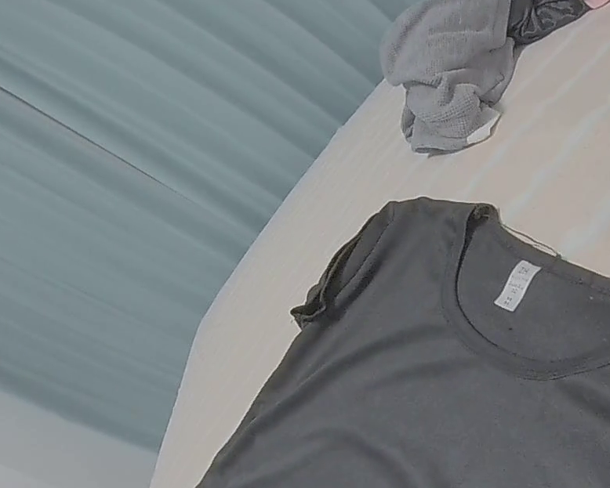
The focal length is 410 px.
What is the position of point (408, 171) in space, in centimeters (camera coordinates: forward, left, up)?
(50.5, -12.2, 9.2)

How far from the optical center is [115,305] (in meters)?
1.93

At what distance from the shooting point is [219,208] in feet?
5.67

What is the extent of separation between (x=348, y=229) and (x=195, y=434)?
0.48m

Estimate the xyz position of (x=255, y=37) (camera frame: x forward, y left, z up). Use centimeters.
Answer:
(149.0, 19.9, 73.7)

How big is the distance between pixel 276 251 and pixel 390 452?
741 mm

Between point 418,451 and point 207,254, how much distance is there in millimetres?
1677

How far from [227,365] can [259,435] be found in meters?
0.35

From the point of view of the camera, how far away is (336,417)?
307mm

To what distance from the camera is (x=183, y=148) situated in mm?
1637

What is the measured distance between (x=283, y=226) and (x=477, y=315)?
0.86m

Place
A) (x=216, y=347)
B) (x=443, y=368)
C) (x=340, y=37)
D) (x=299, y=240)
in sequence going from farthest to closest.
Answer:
(x=340, y=37) → (x=216, y=347) → (x=299, y=240) → (x=443, y=368)

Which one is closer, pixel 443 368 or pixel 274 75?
pixel 443 368

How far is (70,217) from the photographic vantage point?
5.730 ft

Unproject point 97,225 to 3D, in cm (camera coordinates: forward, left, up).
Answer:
(175.9, 87.9, 11.3)

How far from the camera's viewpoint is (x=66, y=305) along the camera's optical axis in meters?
1.93

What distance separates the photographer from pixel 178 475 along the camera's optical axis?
69.9 centimetres

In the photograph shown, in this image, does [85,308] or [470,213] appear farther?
[85,308]

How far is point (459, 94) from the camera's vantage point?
1.254 ft

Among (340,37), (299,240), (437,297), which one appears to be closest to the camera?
(437,297)

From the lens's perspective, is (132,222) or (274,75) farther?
(132,222)

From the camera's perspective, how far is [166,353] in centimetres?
204.6

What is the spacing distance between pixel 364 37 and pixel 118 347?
1.77 m
